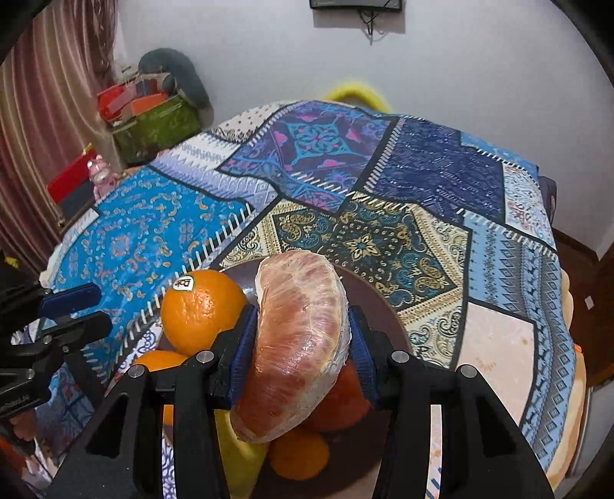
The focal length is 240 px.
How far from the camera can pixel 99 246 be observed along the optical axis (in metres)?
0.231

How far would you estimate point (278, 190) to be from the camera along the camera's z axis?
0.290 metres

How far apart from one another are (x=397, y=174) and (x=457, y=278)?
17.0 centimetres

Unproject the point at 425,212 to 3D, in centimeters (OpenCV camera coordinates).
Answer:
(15.1, -5.0, 25.4)

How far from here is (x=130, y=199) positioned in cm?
28.3

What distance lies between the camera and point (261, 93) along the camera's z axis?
108.5 centimetres

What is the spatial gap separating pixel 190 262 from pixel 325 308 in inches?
6.46

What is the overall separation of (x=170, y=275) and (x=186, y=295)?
3.28 inches

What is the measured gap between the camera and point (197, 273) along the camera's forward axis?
154 millimetres

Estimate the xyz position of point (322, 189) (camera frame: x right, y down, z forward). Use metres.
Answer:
(0.028, -0.084, 0.299)

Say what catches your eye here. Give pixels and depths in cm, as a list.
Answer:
- stickered orange (200, 307): 13.8 cm
- plastic-wrapped pink pomelo wedge (299, 345): 9.5 cm
- plate (383, 307): 16.6 cm

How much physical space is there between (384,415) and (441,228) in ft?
0.696

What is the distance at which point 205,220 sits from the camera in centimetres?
26.8

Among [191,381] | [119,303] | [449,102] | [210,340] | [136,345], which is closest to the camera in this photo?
[191,381]

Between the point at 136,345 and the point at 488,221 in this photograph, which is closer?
the point at 136,345

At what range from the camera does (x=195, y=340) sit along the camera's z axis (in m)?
0.133

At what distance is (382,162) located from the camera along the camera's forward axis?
32.3 cm

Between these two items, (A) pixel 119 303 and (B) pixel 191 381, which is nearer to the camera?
(B) pixel 191 381
